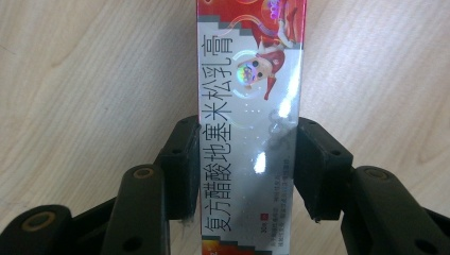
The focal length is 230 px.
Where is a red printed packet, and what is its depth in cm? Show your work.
Position in the image: (251, 29)
Endpoints: (202, 127), (295, 127)
Apparent size = 295 - 202 = 93 px
True size ~ 3.6 cm
Distance from the camera = focal length * true size / apparent size = 230 * 3.6 / 93 = 8.9 cm
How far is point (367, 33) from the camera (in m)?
0.13
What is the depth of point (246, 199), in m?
0.10
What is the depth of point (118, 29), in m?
0.14
